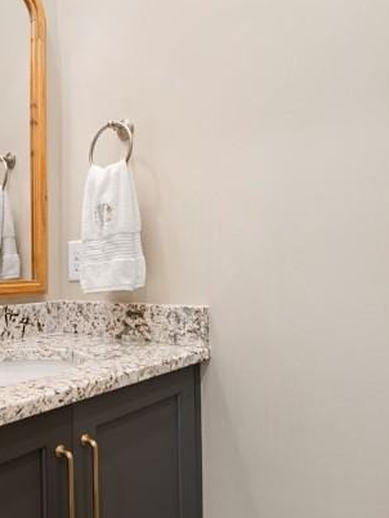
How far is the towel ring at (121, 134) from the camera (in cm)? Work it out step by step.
Edges: (90, 143), (133, 143)
Physical size ~ 12.3 cm
Apparent size = 133 - 90 = 43 px
Focal length ~ 470 px
Distance = focal length * physical size / apparent size = 470 * 12.3 / 43 = 134.4 cm
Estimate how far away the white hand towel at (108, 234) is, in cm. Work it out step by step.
Edges: (113, 163), (113, 292)
Physical size ~ 34.3 cm
Apparent size = 292 - 163 = 129 px
Distance = focal length * physical size / apparent size = 470 * 34.3 / 129 = 125.0 cm
